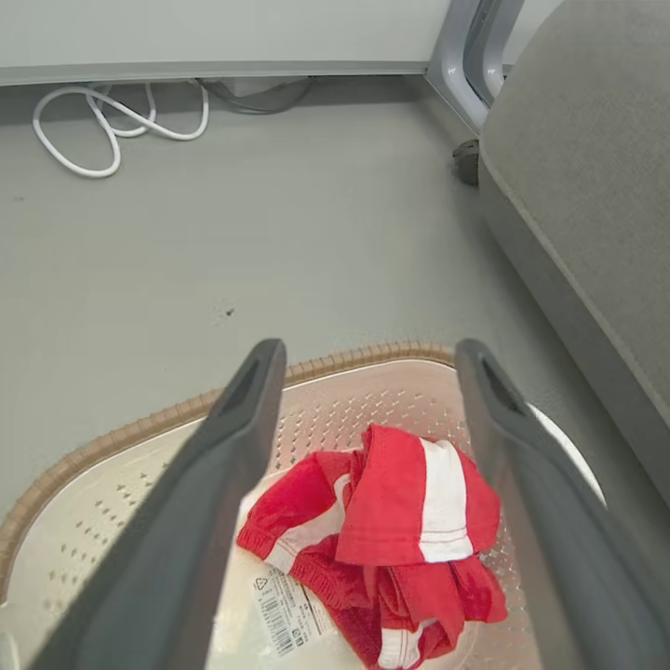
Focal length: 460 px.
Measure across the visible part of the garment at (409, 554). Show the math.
Physical span ~ 15.5 cm
Opposite edges: (306, 457), (480, 621)
Apparent span = sqrt((480 - 306)**2 + (621 - 457)**2) = 239 px
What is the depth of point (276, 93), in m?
0.65
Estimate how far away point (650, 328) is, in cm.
35.8
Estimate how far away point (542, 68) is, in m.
0.41
